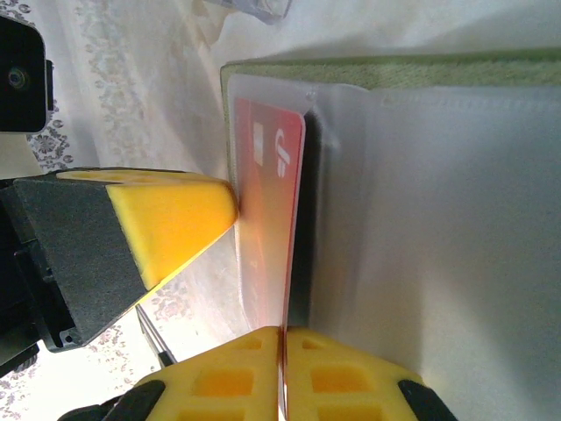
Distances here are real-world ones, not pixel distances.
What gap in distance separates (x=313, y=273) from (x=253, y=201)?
30 mm

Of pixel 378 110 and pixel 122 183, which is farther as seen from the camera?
pixel 122 183

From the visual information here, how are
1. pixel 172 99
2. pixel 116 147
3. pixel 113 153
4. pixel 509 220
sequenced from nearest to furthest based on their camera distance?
pixel 509 220 < pixel 172 99 < pixel 116 147 < pixel 113 153

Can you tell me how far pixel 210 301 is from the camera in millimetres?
218

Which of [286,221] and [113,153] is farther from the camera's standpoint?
[113,153]

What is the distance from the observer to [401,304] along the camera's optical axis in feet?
0.244

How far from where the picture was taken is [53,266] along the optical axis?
111mm

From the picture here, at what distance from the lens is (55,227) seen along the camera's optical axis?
0.108 meters

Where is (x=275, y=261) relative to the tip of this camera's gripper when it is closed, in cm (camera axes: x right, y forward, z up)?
(-0.2, 0.7, 2.1)

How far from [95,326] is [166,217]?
0.045 metres

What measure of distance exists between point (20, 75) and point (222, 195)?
0.099 metres

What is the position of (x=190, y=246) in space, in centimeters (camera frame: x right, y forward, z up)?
(-3.0, 11.3, -1.0)

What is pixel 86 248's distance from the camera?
0.108 meters

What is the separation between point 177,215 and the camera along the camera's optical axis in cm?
11.0

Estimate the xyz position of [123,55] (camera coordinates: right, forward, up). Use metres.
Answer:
(-0.115, 0.250, 0.116)

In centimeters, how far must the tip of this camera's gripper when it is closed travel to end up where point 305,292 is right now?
1.9

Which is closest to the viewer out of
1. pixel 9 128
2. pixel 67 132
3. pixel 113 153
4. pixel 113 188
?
pixel 113 188

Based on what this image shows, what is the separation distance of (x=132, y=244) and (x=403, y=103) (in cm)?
8.4

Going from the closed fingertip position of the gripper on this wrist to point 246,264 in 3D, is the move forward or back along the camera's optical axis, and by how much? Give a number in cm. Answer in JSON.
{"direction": "forward", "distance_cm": 3.9}

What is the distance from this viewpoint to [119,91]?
293 mm

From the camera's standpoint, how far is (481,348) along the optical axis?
61 mm

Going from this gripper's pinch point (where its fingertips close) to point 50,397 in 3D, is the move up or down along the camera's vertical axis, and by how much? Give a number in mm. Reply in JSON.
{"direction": "down", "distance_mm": 286}

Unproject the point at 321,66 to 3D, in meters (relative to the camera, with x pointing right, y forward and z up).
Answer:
(0.009, 0.080, 0.035)

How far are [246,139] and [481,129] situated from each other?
0.071 m

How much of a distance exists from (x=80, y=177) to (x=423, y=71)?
11.4 centimetres

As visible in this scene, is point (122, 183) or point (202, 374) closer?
point (202, 374)

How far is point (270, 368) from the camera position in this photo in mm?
68
